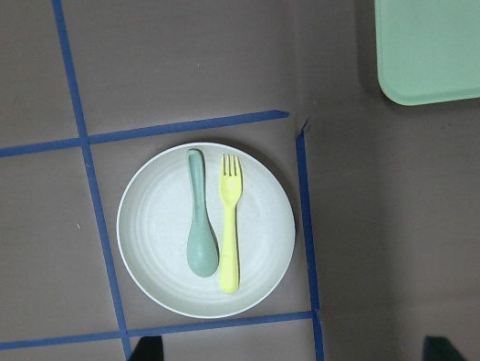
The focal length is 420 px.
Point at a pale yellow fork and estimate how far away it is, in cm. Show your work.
Position in the image: (228, 234)
Edge pixels: (230, 154), (230, 293)
Apparent size = 293 − 154 = 139 px
Actual size ≈ 16.7 cm
Distance = focal length × actual size / apparent size = 420 × 16.7 / 139 = 50.5 cm
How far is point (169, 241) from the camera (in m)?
0.517
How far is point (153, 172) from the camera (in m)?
0.489
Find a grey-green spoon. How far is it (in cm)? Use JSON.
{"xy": [200, 234], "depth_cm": 50.1}
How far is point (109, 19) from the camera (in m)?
0.465
